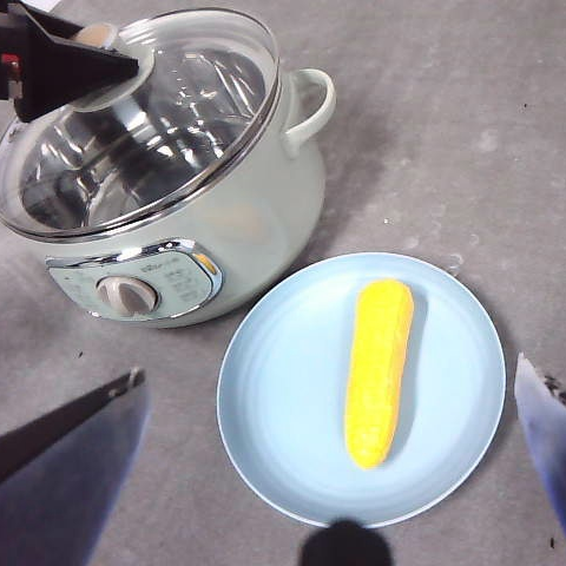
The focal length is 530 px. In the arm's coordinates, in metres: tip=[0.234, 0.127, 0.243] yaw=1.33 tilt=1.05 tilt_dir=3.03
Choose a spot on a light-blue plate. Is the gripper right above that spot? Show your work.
Light-blue plate: at (282, 389)
Going straight down, the gripper lands at: (419, 564)
Gap right in the image ~ -0.089 m
Gap up in the image ~ 0.116 m
Image right, in the arm's axes = (cos(yaw), sin(yaw)) = (cos(1.33), sin(1.33)) = (0.238, 0.971)
Image up, in the arm's axes = (-sin(yaw), cos(yaw)) = (-0.971, 0.238)
Move = gap right * image right + gap up * image up = -0.089 * (0.238, 0.971) + 0.116 * (-0.971, 0.238) = (-0.134, -0.059) m
Goal = tip + move = (0.234, 0.127) + (-0.134, -0.059) = (0.100, 0.068) m
Distance to move = sqrt((-0.134)**2 + (-0.059)**2) = 0.146 m
Lined up (within 0.02 m)? 0.146 >= 0.02, so no
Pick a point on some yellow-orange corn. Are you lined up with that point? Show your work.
Yellow-orange corn: at (377, 367)
Going straight down, the gripper lands at: (419, 564)
Gap right in the image ~ -0.014 m
Gap up in the image ~ 0.110 m
Image right, in the arm's axes = (cos(yaw), sin(yaw)) = (cos(1.33), sin(1.33)) = (0.238, 0.971)
Image up, in the arm's axes = (-sin(yaw), cos(yaw)) = (-0.971, 0.238)
Move = gap right * image right + gap up * image up = -0.014 * (0.238, 0.971) + 0.110 * (-0.971, 0.238) = (-0.110, 0.013) m
Goal = tip + move = (0.234, 0.127) + (-0.110, 0.013) = (0.124, 0.140) m
Distance to move = sqrt((-0.110)**2 + 0.013**2) = 0.111 m
Lined up (within 0.02 m)? 0.111 >= 0.02, so no
